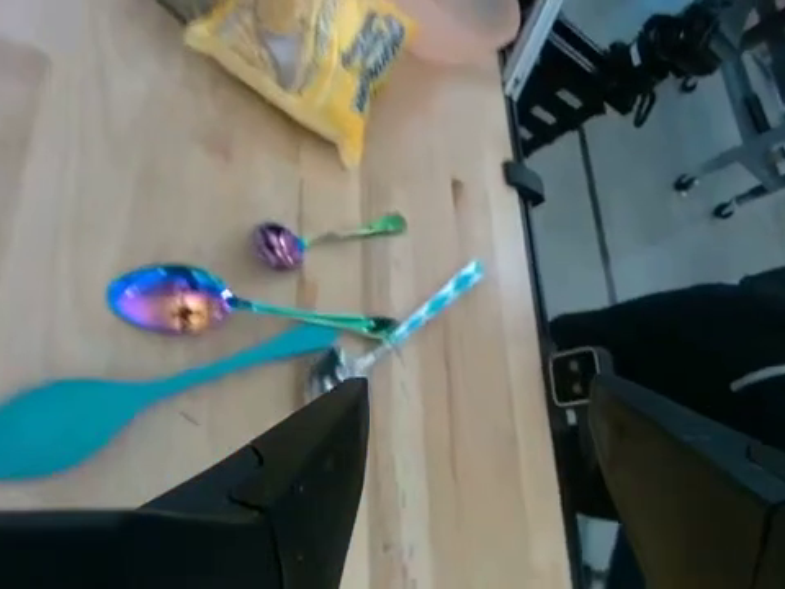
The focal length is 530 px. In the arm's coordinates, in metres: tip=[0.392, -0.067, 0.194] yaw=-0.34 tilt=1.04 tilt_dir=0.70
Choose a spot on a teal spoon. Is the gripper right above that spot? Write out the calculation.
Teal spoon: pixel (79, 416)
Where the gripper would land: (169, 494)
Offset right in the image: about -0.046 m
Offset up in the image: about 0.025 m
Image right, in the arm's axes = (cos(yaw), sin(yaw)) = (cos(-0.34), sin(-0.34)) = (0.943, -0.333)
Image up, in the arm's axes = (-sin(yaw), cos(yaw)) = (0.333, 0.943)
Move = offset right * image right + offset up * image up = -0.046 * (0.943, -0.333) + 0.025 * (0.333, 0.943) = (-0.035, 0.039) m
New position = tip + move = (0.392, -0.067) + (-0.035, 0.039) = (0.357, -0.028) m
Length of the move = sqrt((-0.035)^2 + 0.039^2) = 0.052 m
Lined up (within 0.02 m)? 0.052 >= 0.02, so no
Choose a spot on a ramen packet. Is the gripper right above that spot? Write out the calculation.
Ramen packet: pixel (300, 59)
Where the gripper would land: (169, 494)
Offset right in the image: about 0.006 m
Offset up in the image: about 0.249 m
Image right, in the arm's axes = (cos(yaw), sin(yaw)) = (cos(-0.34), sin(-0.34)) = (0.943, -0.333)
Image up, in the arm's axes = (-sin(yaw), cos(yaw)) = (0.333, 0.943)
Move = offset right * image right + offset up * image up = 0.006 * (0.943, -0.333) + 0.249 * (0.333, 0.943) = (0.089, 0.233) m
New position = tip + move = (0.392, -0.067) + (0.089, 0.233) = (0.481, 0.166) m
Length of the move = sqrt(0.089^2 + 0.233^2) = 0.249 m
Lined up (within 0.02 m)? 0.249 >= 0.02, so no
